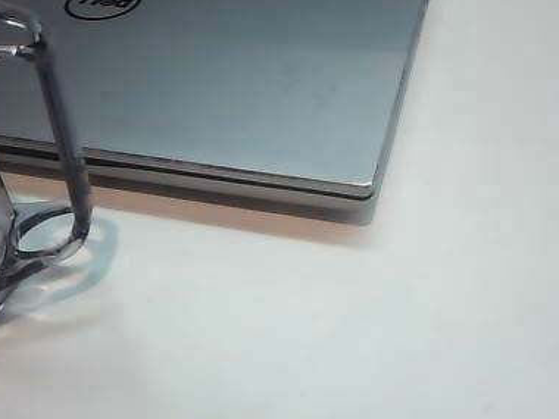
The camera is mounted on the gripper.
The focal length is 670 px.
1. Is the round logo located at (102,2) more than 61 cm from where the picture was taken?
No.
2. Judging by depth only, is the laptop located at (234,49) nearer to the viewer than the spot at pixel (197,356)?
No.
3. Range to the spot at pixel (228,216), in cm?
Approximately 25.5 cm.
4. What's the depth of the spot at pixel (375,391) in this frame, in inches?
Approximately 7.8 in.
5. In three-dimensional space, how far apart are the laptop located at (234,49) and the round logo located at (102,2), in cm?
Approximately 8.9 cm.
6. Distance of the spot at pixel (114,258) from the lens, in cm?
Approximately 24.2 cm.
